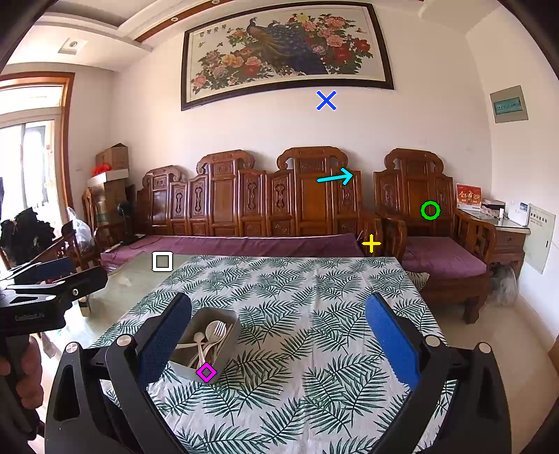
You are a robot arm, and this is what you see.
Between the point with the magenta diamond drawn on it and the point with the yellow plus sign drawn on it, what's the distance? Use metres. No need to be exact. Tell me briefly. 1.0 metres
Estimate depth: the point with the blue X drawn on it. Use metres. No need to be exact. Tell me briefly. It's about 1.4 metres away.
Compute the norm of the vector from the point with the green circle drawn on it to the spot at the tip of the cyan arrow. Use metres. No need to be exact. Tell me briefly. Roughly 0.7 metres.
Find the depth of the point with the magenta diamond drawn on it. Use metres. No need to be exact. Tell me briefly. Roughly 0.3 metres from the viewpoint.
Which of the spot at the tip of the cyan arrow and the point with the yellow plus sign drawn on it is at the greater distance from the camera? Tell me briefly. Farther: the spot at the tip of the cyan arrow
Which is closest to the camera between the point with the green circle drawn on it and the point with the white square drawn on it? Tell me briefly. The nearer one is the point with the white square drawn on it.
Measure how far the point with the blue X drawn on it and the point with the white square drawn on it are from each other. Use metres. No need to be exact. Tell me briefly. They're about 1.5 metres apart.
